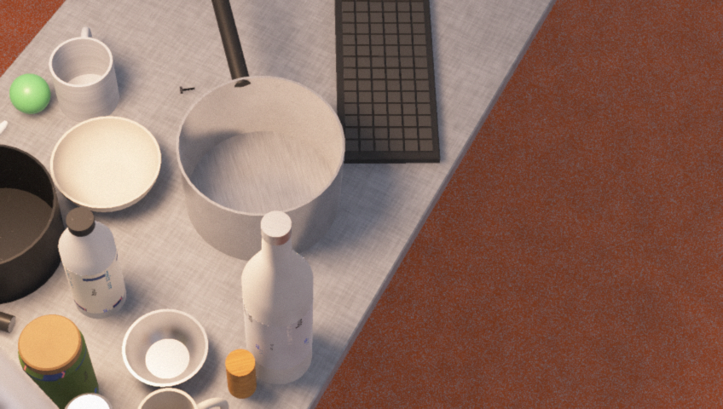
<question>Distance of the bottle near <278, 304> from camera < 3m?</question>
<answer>Yes.</answer>
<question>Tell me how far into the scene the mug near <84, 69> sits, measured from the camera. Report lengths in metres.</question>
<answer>1.79</answer>
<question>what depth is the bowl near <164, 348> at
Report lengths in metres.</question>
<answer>1.60</answer>
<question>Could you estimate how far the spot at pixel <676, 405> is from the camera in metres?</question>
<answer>2.42</answer>
